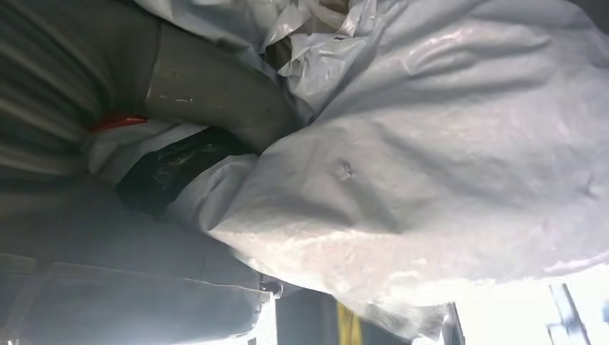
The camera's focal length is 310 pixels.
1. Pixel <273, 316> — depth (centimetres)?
30.0cm
